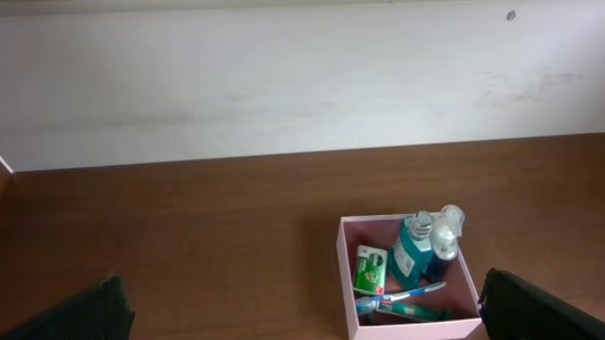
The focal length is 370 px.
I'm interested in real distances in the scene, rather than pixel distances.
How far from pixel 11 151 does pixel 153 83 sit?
0.37 meters

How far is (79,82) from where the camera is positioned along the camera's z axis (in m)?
0.71

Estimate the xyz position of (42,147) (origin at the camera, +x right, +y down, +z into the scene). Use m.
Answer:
(-0.563, -0.050, 0.808)

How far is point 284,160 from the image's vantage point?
0.87 metres

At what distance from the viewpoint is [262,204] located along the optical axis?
78.7 cm

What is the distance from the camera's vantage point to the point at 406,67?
2.445ft

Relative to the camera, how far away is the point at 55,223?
754 mm

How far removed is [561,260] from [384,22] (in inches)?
22.46

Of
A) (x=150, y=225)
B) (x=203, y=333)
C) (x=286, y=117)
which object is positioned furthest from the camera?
(x=286, y=117)

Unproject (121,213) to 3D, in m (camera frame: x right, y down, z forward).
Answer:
(-0.373, 0.089, 0.771)

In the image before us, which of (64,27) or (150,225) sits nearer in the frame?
(64,27)

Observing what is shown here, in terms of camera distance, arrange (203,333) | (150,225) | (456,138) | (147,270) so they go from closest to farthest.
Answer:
(203,333) < (147,270) < (150,225) < (456,138)

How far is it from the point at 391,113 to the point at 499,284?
0.77 m

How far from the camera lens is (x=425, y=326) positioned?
0.54 m

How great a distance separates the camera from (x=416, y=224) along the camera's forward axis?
1.871ft

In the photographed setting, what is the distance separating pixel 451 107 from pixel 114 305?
2.823 feet

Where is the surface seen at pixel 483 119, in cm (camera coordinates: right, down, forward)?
(43.7, -12.1, 87.5)

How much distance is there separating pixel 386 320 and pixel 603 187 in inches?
24.58

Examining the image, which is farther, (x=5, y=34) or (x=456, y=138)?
(x=456, y=138)

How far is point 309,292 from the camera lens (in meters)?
0.66

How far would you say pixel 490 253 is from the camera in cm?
71.1

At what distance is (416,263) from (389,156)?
13.48 inches

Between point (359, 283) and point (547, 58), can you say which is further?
point (547, 58)
